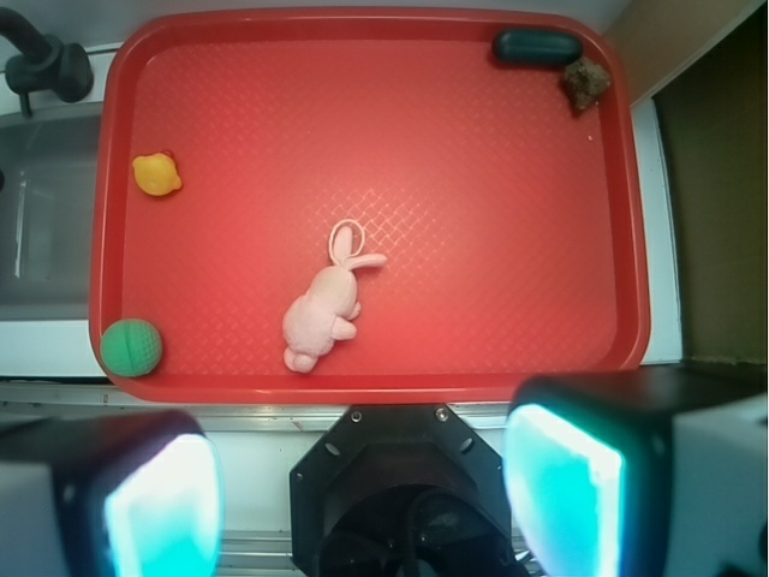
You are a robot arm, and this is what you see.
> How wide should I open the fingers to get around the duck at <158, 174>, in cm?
3 cm
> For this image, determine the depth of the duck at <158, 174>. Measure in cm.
Somewhere near 30 cm.
